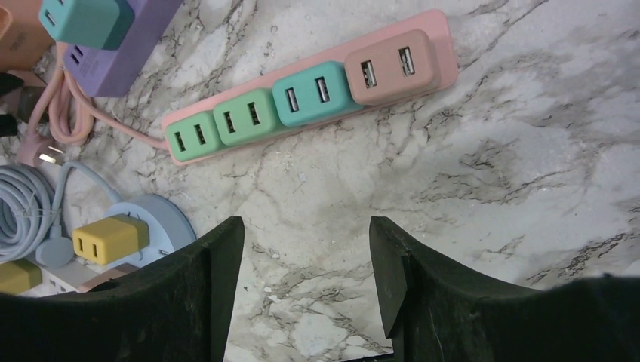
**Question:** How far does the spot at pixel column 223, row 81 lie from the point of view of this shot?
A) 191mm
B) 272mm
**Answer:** B

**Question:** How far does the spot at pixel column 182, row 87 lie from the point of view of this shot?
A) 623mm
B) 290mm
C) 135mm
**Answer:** B

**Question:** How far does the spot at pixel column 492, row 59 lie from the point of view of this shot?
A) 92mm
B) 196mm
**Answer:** B

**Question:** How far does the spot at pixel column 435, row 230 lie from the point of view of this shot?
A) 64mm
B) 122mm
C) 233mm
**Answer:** C

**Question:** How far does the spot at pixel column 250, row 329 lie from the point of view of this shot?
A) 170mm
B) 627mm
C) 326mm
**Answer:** C

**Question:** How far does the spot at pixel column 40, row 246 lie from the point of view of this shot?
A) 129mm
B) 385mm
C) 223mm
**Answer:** B

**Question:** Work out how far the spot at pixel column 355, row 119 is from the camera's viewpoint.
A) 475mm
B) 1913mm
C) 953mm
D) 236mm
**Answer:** D

